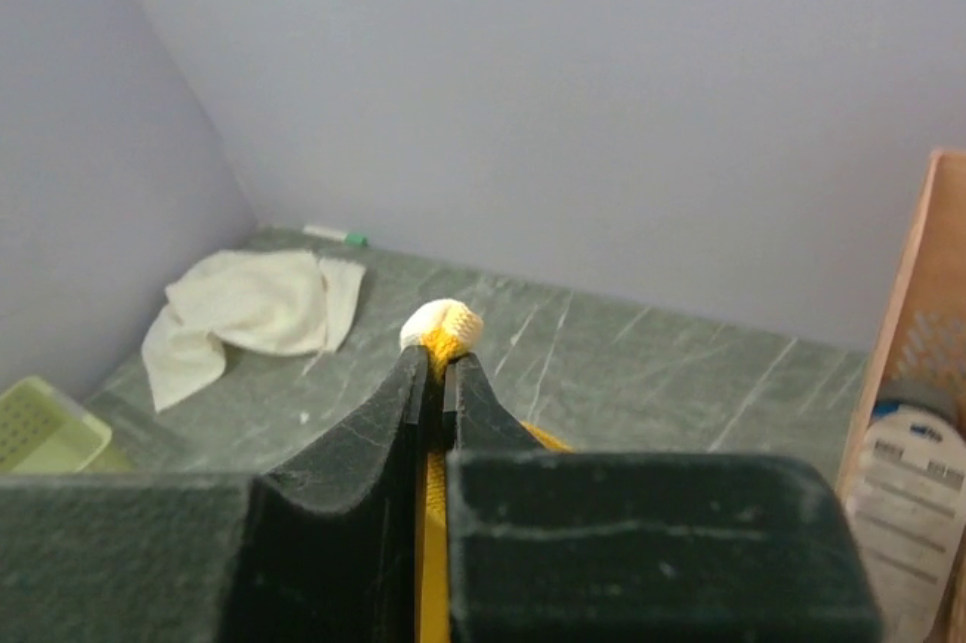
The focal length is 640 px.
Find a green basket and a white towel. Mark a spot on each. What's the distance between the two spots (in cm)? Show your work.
Green basket: at (33, 435), depth: about 77.4 cm
White towel: at (267, 303), depth: about 82.0 cm
Offset in the image plane: about 31.8 cm
Depth offset = 82.0 - 77.4 = 4.6 cm
Distance = sqrt(offset in the image plane^2 + depth offset^2) = sqrt(31.8^2 + 4.6^2) = 32.1 cm
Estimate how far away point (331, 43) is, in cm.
70.1
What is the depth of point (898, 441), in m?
0.46
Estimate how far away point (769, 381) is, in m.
0.61
